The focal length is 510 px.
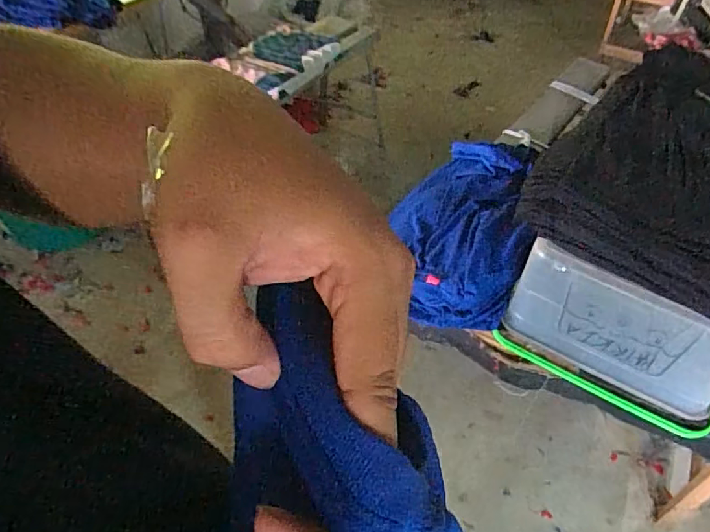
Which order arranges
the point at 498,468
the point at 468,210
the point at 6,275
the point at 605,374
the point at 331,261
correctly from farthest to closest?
1. the point at 498,468
2. the point at 468,210
3. the point at 605,374
4. the point at 6,275
5. the point at 331,261

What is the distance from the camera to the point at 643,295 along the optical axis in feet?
2.842

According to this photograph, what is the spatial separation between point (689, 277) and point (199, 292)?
0.900 meters

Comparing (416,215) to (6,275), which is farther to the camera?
(416,215)

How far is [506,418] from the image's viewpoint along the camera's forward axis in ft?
4.755

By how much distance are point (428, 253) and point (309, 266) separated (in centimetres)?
101.6

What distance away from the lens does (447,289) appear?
107.1 cm

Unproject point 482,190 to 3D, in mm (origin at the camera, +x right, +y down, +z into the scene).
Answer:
(338, -194, 1298)

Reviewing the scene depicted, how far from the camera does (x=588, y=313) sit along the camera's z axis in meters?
0.954

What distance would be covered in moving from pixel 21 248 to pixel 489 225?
96.0 centimetres

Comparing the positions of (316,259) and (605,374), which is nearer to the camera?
(316,259)

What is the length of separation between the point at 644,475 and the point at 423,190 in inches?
39.94

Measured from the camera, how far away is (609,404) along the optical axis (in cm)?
99.1

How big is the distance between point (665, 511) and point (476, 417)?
1.797ft

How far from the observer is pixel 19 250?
13.54 inches

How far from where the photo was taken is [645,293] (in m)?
0.863

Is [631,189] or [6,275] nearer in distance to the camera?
[6,275]

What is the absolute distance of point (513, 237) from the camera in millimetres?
1025

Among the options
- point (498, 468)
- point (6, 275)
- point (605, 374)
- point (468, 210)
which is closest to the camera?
point (6, 275)

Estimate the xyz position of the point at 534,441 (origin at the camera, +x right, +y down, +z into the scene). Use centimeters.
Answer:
(52.7, 51.0, 140.1)

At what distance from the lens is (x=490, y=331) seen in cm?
109.8

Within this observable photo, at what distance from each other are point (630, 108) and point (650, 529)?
1.068 metres

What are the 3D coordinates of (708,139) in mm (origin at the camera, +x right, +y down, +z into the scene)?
(663, -236, 879)
